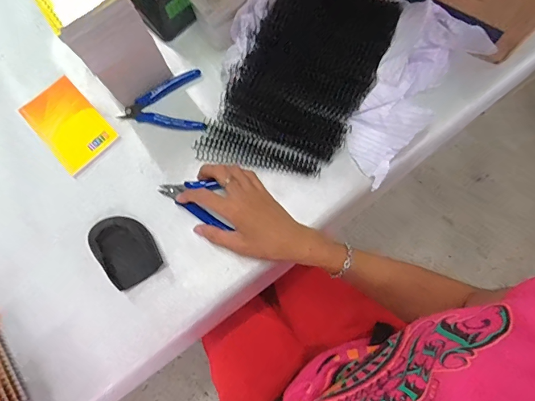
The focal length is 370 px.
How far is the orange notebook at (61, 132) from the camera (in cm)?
51.8
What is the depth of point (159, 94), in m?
0.511
